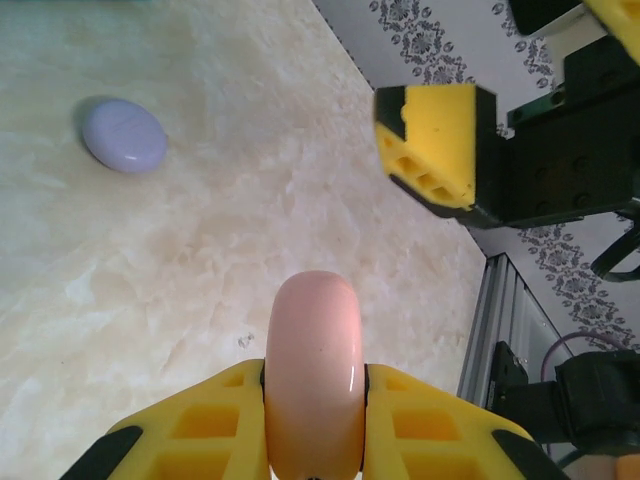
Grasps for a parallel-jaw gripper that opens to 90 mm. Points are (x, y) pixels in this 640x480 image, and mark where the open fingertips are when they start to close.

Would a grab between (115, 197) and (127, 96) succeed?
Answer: Yes

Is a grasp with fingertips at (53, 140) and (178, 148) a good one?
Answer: Yes

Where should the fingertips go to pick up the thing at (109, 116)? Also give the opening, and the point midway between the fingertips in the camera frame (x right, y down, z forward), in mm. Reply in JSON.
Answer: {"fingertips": [[67, 110], [172, 175]], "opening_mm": 71, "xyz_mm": [-123, -64, 252]}

